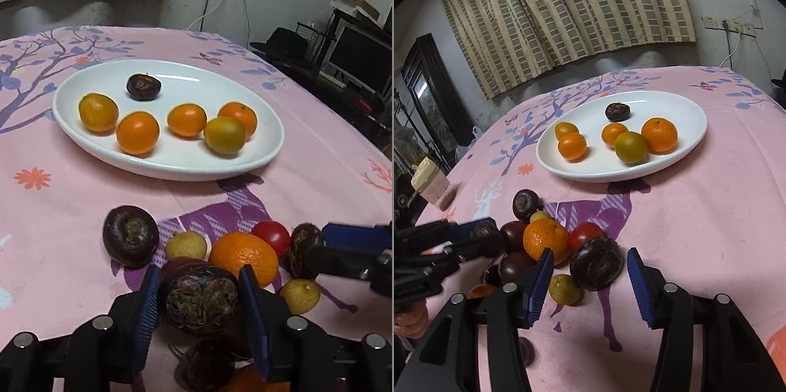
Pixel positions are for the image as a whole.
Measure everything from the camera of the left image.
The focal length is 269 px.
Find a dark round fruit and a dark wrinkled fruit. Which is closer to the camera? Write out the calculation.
Dark round fruit: pixel (131, 235), depth: about 15.9 cm
Dark wrinkled fruit: pixel (200, 299), depth: about 10.3 cm
Comparison: 10.3 < 15.9
Closer: dark wrinkled fruit
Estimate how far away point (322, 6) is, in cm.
113.6
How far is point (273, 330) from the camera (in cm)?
7.7
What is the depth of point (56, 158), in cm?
21.6
